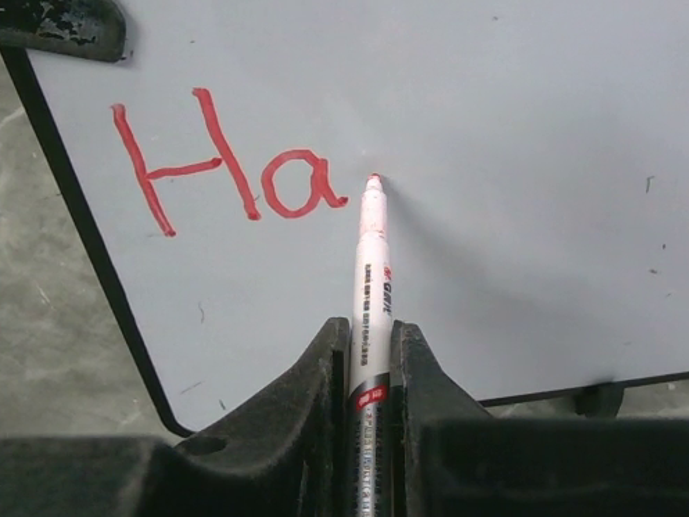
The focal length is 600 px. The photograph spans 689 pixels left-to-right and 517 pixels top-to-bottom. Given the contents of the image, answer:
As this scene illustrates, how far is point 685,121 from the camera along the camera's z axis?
0.189m

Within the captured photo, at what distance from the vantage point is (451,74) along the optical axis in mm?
172

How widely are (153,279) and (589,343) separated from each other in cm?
18.6

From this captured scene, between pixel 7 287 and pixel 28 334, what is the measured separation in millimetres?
26

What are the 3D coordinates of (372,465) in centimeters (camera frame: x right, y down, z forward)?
(0.6, 4.0, 11.5)

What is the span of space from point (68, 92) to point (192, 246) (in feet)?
0.202

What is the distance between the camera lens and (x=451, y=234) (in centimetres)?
21.4

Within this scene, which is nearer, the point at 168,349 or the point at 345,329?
the point at 345,329

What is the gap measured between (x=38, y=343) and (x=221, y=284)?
142mm

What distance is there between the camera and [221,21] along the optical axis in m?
0.158

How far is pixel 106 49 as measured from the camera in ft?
0.514

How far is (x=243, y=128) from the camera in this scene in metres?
0.180

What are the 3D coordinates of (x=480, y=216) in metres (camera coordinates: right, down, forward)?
(0.048, -0.015, 0.210)

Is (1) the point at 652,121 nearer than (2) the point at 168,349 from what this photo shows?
Yes

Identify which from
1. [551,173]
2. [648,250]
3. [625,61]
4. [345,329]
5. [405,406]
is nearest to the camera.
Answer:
[405,406]

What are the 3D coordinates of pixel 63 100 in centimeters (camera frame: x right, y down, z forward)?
(-7.6, -4.3, 17.1)

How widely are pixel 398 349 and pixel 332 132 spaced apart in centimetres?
8.2

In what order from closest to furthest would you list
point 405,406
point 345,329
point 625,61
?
point 405,406 < point 345,329 < point 625,61

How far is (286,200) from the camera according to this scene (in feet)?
0.654

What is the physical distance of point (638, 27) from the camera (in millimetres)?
166

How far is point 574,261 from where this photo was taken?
0.751 feet

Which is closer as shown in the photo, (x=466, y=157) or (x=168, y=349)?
(x=466, y=157)

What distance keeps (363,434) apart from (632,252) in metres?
0.159
